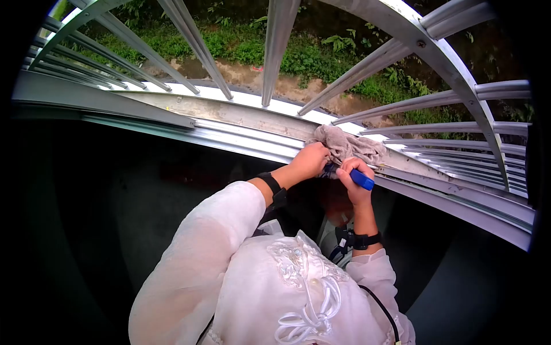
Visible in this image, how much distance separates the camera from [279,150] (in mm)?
507

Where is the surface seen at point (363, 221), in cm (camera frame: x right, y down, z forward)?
(19.3, 11.8, 32.1)

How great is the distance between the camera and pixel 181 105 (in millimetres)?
482

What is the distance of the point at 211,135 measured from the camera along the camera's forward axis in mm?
484

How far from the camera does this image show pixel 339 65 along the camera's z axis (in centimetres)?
177.0

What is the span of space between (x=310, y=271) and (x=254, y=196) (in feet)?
0.518

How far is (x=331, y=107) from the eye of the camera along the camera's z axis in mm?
1935

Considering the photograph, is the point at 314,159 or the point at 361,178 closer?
the point at 361,178

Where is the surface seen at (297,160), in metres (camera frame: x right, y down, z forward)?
(0.060, -0.009, 0.405)

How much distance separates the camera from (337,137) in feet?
1.505

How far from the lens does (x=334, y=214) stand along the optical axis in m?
1.132

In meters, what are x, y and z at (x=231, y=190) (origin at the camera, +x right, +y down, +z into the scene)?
(-0.068, 0.043, 0.294)

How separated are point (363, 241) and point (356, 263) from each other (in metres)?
0.051

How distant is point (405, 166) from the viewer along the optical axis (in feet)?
1.902

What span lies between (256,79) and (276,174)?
1.804 m

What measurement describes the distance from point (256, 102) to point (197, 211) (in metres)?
0.371

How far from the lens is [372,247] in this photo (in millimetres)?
303

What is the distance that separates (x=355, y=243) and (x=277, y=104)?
0.431 metres

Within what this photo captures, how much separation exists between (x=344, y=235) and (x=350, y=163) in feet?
0.566
